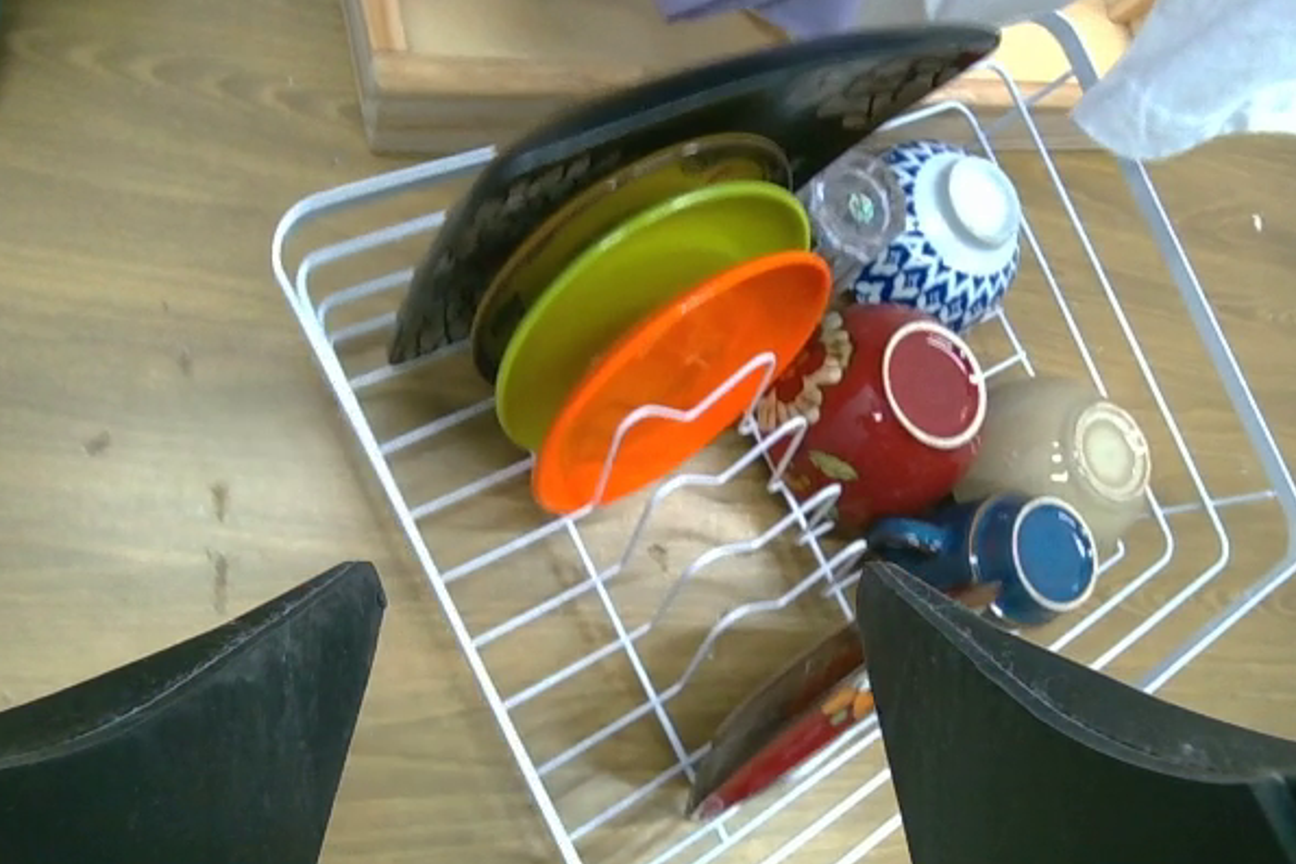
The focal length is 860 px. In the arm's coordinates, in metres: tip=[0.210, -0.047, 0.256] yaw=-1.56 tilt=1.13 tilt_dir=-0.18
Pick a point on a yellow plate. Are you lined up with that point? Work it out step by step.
Yellow plate: pixel (706, 231)
Going straight down, the gripper lands at: (430, 625)
Error right in the picture ≈ 0.085 m
Error up in the picture ≈ 0.149 m
Picture right, in the arm's axes = (cos(yaw), sin(yaw)) = (cos(-1.56), sin(-1.56)) = (0.011, -1.000)
Picture up, in the arm's axes = (-sin(yaw), cos(yaw)) = (1.000, 0.011)
Move = error right × picture right + error up × picture up = 0.085 × (0.011, -1.000) + 0.149 × (1.000, 0.011) = (0.150, -0.083) m
Target = tip + move = (0.210, -0.047) + (0.150, -0.083) = (0.360, -0.130) m
Distance to move = √(0.150² + (-0.083)²) = 0.171 m
Lined up (within 0.02 m)? 0.171 ≥ 0.02, so no
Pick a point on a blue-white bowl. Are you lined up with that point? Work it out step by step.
Blue-white bowl: pixel (948, 266)
Going straight down, the gripper lands at: (430, 625)
Error right in the picture ≈ 0.241 m
Error up in the picture ≈ 0.181 m
Picture right, in the arm's axes = (cos(yaw), sin(yaw)) = (cos(-1.56), sin(-1.56)) = (0.011, -1.000)
Picture up, in the arm's axes = (-sin(yaw), cos(yaw)) = (1.000, 0.011)
Move = error right × picture right + error up × picture up = 0.241 × (0.011, -1.000) + 0.181 × (1.000, 0.011) = (0.184, -0.239) m
Target = tip + move = (0.210, -0.047) + (0.184, -0.239) = (0.394, -0.286) m
Distance to move = √(0.184² + (-0.239)²) = 0.302 m
Lined up (within 0.02 m)? 0.302 ≥ 0.02, so no
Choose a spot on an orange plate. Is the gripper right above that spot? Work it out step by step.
Orange plate: pixel (765, 303)
Going straight down, the gripper lands at: (430, 625)
Error right in the picture ≈ 0.111 m
Error up in the picture ≈ 0.125 m
Picture right, in the arm's axes = (cos(yaw), sin(yaw)) = (cos(-1.56), sin(-1.56)) = (0.011, -1.000)
Picture up, in the arm's axes = (-sin(yaw), cos(yaw)) = (1.000, 0.011)
Move = error right × picture right + error up × picture up = 0.111 × (0.011, -1.000) + 0.125 × (1.000, 0.011) = (0.126, -0.110) m
Target = tip + move = (0.210, -0.047) + (0.126, -0.110) = (0.336, -0.157) m
Distance to move = √(0.126² + (-0.110)²) = 0.167 m
Lined up (within 0.02 m)? 0.167 ≥ 0.02, so no
